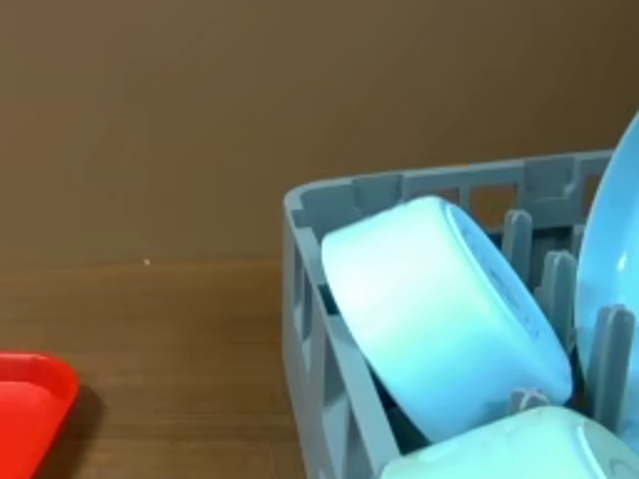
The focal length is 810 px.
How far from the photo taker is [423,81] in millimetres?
595

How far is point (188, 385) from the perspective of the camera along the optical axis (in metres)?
0.469

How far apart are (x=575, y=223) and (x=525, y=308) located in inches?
7.06

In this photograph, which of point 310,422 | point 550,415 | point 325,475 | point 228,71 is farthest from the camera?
point 228,71

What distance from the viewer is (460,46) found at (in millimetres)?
588

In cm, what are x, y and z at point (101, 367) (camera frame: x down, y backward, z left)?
(8.0, -48.8, 13.6)

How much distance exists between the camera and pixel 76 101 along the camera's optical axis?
0.585m

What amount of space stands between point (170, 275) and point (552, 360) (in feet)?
1.134

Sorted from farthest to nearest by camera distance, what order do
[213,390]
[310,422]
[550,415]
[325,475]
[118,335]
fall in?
[118,335] → [213,390] → [310,422] → [325,475] → [550,415]

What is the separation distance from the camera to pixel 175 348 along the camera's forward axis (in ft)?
1.672

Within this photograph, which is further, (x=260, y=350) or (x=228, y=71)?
(x=228, y=71)

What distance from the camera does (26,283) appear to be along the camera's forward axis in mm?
609

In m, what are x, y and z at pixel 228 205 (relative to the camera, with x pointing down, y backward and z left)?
(-0.026, -0.622, 0.071)

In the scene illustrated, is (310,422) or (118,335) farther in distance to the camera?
(118,335)

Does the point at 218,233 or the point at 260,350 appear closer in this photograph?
the point at 260,350

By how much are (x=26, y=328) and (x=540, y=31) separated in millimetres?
400

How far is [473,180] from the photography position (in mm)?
490

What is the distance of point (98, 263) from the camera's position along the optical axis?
63.5cm

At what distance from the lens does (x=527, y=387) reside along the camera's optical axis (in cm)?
31.1

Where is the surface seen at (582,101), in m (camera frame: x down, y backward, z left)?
(-0.093, -0.607, -0.173)

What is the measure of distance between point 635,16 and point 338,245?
344mm

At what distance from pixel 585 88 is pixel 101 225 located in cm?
35.7

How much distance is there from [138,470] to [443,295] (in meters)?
0.186
